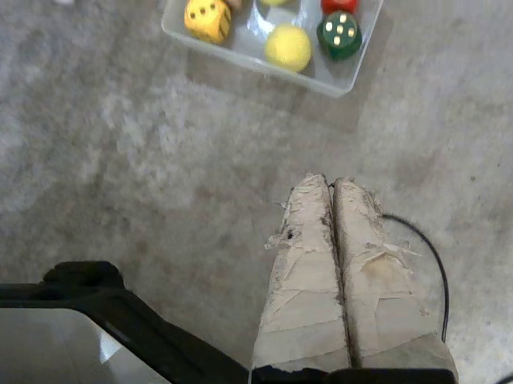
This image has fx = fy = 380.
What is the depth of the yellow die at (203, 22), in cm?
50.9
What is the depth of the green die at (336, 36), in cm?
49.8
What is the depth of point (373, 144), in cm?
55.2
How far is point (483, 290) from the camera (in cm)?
55.4
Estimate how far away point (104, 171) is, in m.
0.575
